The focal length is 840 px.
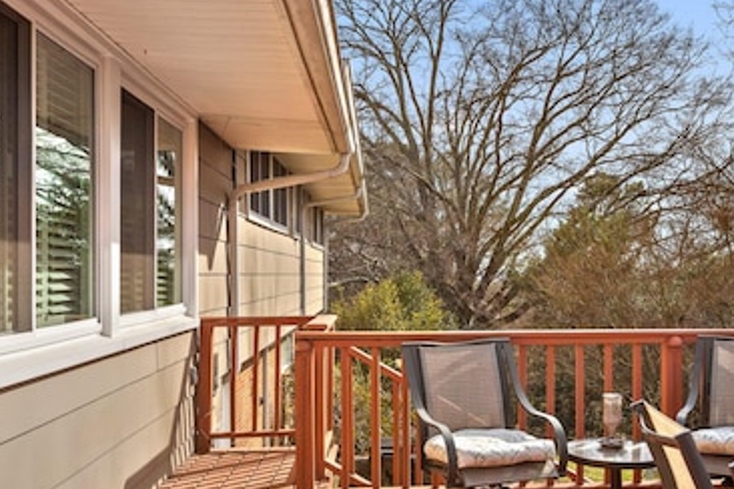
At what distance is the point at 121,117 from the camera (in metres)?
4.39

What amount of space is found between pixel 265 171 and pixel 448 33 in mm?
8619

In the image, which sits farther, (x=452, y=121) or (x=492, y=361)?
(x=452, y=121)

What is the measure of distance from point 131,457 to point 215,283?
203 cm

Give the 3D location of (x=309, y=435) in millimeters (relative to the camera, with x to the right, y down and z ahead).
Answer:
(-285, 974, 4304)

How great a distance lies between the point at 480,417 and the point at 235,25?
2.23 metres

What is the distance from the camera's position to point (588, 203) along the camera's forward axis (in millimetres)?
13797

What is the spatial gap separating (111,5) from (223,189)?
3.10 m

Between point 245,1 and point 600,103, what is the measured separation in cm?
1309

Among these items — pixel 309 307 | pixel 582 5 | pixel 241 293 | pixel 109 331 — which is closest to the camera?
pixel 109 331

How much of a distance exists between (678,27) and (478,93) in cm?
385

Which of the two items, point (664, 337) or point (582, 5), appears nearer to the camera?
point (664, 337)

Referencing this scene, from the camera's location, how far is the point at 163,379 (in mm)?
5069

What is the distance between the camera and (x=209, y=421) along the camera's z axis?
5996 mm

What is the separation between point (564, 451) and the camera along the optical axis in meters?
3.75

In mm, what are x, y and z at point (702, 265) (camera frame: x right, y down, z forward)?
(3849, 237, 9347)

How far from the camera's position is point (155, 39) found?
13.1ft

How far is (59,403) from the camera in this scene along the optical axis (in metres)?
3.50

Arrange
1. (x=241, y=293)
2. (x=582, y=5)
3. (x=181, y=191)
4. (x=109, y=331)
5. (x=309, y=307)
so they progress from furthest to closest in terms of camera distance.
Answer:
(x=582, y=5), (x=309, y=307), (x=241, y=293), (x=181, y=191), (x=109, y=331)

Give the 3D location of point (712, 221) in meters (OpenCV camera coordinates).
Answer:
(3.79, -0.26, 8.94)

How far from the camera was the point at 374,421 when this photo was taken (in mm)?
5500

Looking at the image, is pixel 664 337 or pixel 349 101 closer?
pixel 664 337

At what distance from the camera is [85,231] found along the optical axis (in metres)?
3.90
